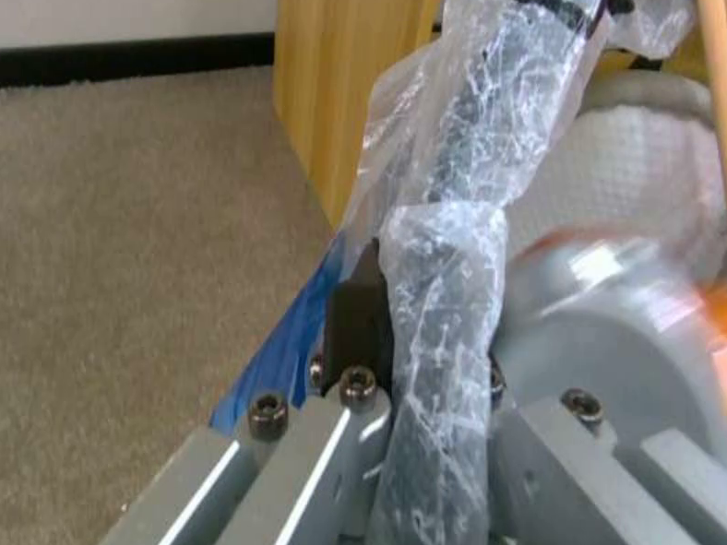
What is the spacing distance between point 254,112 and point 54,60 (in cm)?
33.1

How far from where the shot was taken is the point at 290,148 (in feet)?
2.507

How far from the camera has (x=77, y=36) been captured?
73.0 centimetres

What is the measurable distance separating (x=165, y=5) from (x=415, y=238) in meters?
0.822

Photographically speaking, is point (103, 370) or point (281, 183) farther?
point (281, 183)

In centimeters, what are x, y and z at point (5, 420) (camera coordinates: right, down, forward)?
(-35.4, 11.0, 42.3)

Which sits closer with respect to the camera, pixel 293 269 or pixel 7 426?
pixel 7 426

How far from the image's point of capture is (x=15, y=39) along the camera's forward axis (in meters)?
0.693

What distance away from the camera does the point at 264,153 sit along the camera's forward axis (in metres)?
0.745

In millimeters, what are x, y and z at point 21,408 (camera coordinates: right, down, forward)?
(-344, 103, 433)

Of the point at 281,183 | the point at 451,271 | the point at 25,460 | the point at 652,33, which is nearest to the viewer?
the point at 451,271

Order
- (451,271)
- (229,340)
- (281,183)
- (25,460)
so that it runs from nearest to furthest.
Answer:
(451,271), (25,460), (229,340), (281,183)

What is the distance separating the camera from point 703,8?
125 mm

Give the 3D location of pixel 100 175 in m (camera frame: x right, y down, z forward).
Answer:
(-0.388, -0.107, 0.643)

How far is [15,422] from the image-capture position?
42.4cm

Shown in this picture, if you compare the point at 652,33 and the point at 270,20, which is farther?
the point at 270,20

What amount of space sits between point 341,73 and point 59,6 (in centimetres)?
49.8

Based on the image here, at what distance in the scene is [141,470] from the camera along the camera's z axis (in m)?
0.421

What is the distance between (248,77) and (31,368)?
1.860ft

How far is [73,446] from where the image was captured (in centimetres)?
42.2

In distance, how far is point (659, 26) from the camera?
128mm

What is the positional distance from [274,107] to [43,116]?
0.374 meters

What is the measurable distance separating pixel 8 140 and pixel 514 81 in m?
0.796
